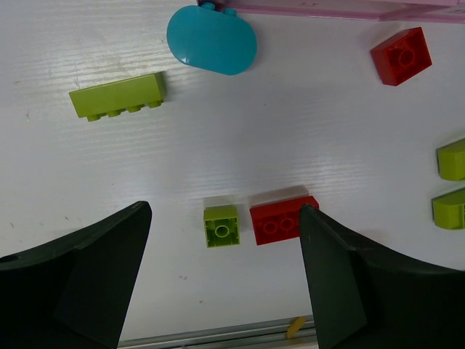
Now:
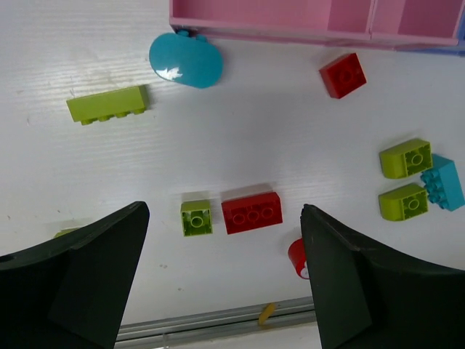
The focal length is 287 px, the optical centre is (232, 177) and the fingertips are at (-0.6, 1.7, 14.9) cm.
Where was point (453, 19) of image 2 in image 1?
out of view
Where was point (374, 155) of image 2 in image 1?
[431, 153]
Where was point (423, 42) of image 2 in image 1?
out of view
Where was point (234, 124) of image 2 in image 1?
[267, 118]
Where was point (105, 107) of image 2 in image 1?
[114, 100]
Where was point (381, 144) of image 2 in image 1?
[441, 139]
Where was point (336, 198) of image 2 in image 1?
[380, 203]
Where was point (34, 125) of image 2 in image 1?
[34, 121]
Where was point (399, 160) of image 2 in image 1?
[462, 158]
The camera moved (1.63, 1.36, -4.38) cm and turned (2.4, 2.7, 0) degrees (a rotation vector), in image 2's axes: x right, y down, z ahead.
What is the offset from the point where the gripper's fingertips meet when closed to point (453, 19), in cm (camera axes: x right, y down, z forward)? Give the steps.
In image 1: out of view, so can't triangulate
Depth ≈ 22.6 cm
Right of the camera ≈ 17.6 cm
Down from the camera ≈ -12.5 cm
From the fingertips = (right, down, depth) - fingertips = (17.6, -12.5, 22.6) - (-0.6, 1.7, 14.9) = (18.2, -14.2, 7.7) cm
Would closing now pinch that exact spot? no
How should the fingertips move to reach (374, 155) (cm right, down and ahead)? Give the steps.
In image 1: (431, 153)
Lens distortion: small
Corrected for the turn = (431, 153) rotated by (-2.4, -2.7, 0) degrees = (411, 166)
Parallax in x = 411 - 374 = 37 px
Pixels from centre = 411 - 232 = 179 px
Depth = (focal length * move right - pixels from centre * move ahead) / parallax = (287 * 1.63 - 179 * (-4.38)) / 37 = (467.81 - (-784.02)) / 37 = 1251.83 / 37 = 33.8 cm
Right of the camera ≈ 16.9 cm
Down from the camera ≈ -2.5 cm
From the fingertips = (right, down, depth) - fingertips = (16.9, -2.5, 33.8) - (-0.6, 1.7, 14.9) = (17.5, -4.2, 18.9) cm
Would closing now pinch that exact spot? no
